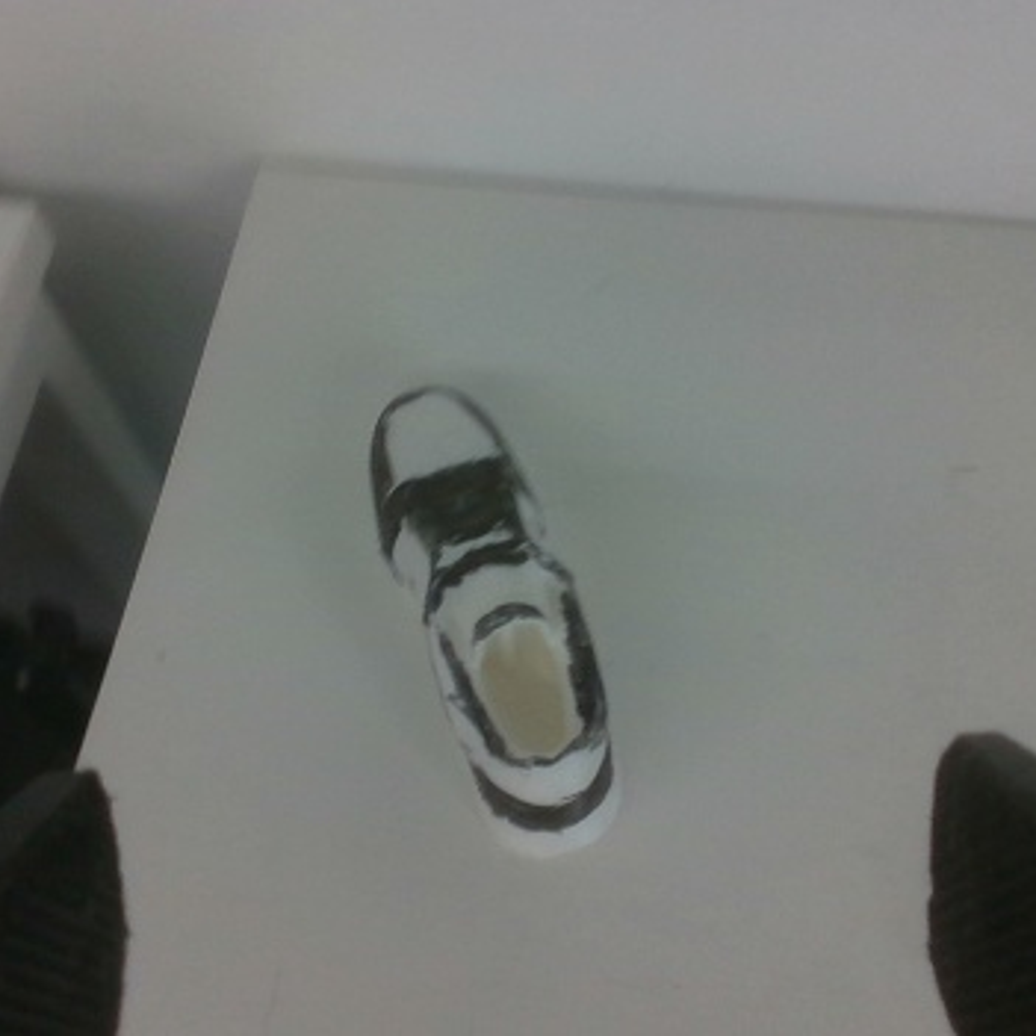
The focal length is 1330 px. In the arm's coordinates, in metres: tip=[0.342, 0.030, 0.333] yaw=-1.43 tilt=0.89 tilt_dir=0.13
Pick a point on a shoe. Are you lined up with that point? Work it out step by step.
Shoe: pixel (497, 653)
Spot straight below the gripper: below the image
Error right in the image ≈ -0.004 m
Error up in the image ≈ 0.129 m
Image right, in the arm's axes = (cos(yaw), sin(yaw)) = (cos(-1.43), sin(-1.43)) = (0.140, -0.990)
Image up, in the arm's axes = (-sin(yaw), cos(yaw)) = (0.990, 0.140)
Move = error right · image right + error up · image up = -0.004 · (0.140, -0.990) + 0.129 · (0.990, 0.140) = (0.127, 0.022) m
Goal = tip + move = (0.342, 0.030) + (0.127, 0.022) = (0.469, 0.052) m
Distance to move = √(0.127² + 0.022²) = 0.129 m
Lined up (within 0.02 m)? 0.129 ≥ 0.02, so no
